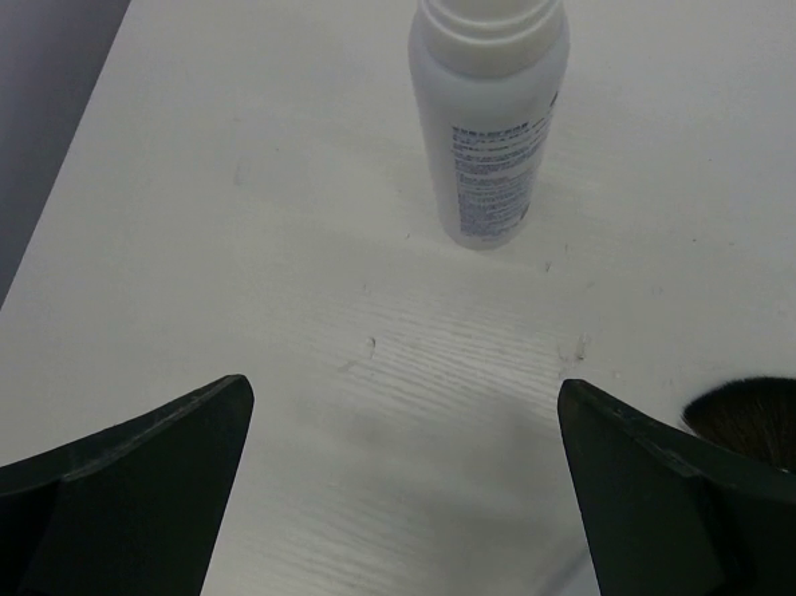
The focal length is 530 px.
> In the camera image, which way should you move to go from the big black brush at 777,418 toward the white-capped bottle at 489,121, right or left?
left
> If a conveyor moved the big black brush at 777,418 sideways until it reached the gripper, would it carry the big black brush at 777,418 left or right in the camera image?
left
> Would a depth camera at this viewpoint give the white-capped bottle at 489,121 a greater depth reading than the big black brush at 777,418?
no
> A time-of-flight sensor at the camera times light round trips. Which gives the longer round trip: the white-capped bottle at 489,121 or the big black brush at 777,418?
the big black brush
